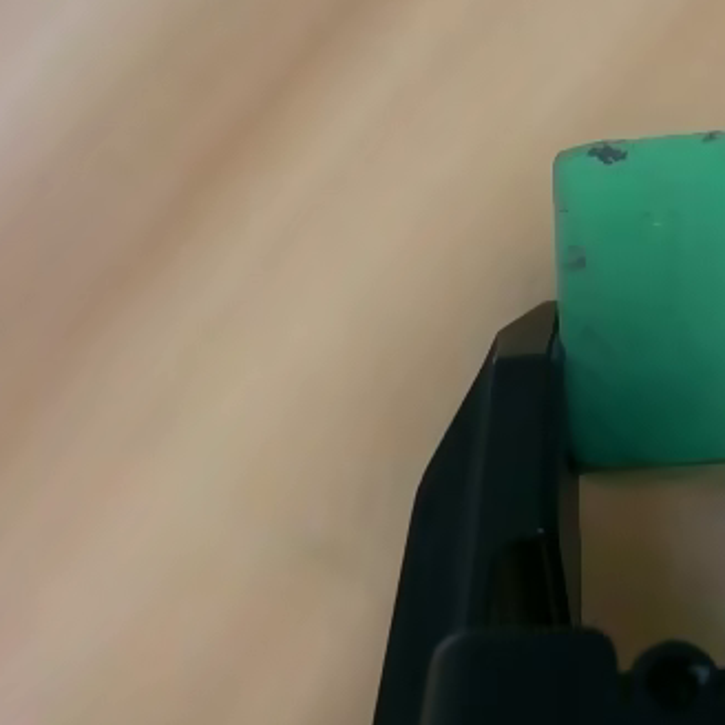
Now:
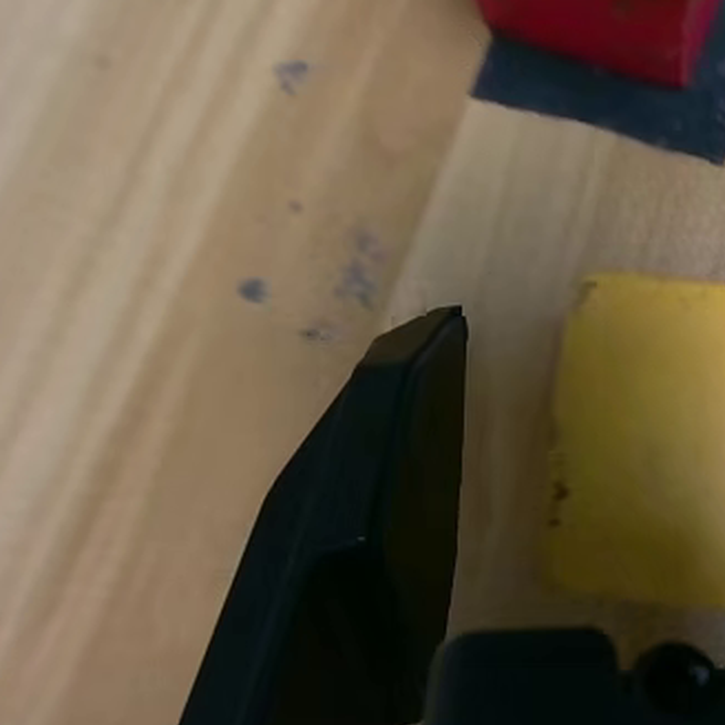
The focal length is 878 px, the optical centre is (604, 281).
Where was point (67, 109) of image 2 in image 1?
[696, 13]
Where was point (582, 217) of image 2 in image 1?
out of view
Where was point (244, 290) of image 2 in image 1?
out of view
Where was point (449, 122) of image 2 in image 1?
out of view
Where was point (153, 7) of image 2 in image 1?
out of view
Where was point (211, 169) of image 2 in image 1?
out of view
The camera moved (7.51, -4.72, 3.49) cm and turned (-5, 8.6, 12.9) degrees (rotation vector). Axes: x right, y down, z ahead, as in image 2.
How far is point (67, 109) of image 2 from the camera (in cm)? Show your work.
Match in image 1: (696, 13)
Lens distortion: small
Corrected for the turn = (696, 13) rotated by (5, -8.6, -12.9) degrees = (493, -72)
Disparity in x = 493 − 67 = 426 px
Pixels from centre = 493 − 604 = -111 px
Depth = (focal length × move right − pixels from centre × move ahead) ÷ disparity = (878 × 7.51 − (-111) × 3.49) ÷ 426 = (6593.78 − (-387.39)) ÷ 426 = 6981.17 ÷ 426 = 16.4 cm
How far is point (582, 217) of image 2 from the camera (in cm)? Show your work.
Match in image 1: out of view, so can't triangulate
Depth by eye ≈ 15.1 cm
